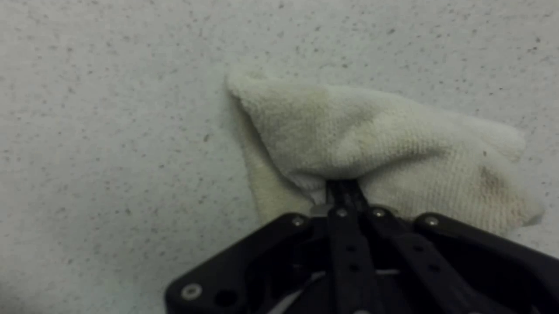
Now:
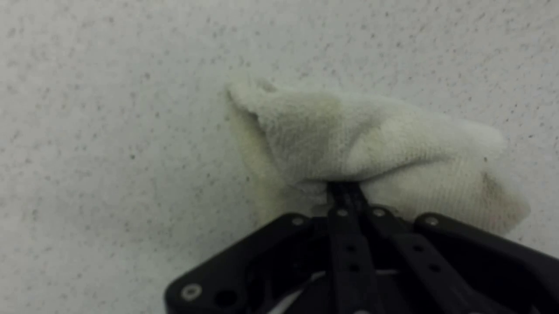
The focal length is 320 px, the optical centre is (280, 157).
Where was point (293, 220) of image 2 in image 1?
on the gripper
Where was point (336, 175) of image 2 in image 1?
moved
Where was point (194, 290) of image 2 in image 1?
on the gripper
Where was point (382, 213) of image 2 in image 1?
on the gripper
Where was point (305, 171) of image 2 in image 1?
moved
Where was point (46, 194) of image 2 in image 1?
out of view
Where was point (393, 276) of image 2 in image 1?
on the gripper
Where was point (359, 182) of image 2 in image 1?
moved
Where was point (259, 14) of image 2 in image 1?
out of view
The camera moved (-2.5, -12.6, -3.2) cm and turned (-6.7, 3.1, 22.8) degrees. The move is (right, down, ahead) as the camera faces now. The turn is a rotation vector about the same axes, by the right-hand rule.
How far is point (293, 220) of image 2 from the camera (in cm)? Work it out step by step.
Same point in image 1: it moves with the camera, so can't triangulate
Depth by eye ≈ 11.9 cm
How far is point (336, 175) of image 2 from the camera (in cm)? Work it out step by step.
Same point in image 1: it moved, so can't triangulate
Depth by eye ≈ 15.1 cm
